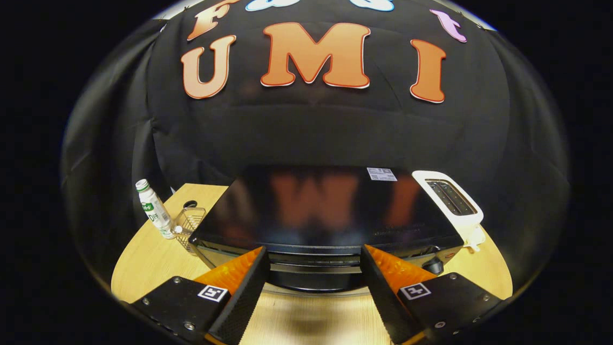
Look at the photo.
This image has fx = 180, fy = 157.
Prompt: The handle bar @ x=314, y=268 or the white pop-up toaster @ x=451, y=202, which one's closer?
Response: handle bar

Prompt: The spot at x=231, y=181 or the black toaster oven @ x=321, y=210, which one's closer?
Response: black toaster oven @ x=321, y=210

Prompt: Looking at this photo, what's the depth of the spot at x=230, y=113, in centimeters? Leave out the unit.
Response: 57.3

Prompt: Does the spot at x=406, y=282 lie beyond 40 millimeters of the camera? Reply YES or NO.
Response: YES

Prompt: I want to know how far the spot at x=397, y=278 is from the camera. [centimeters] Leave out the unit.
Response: 8.1

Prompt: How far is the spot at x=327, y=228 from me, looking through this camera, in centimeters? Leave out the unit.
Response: 17.4

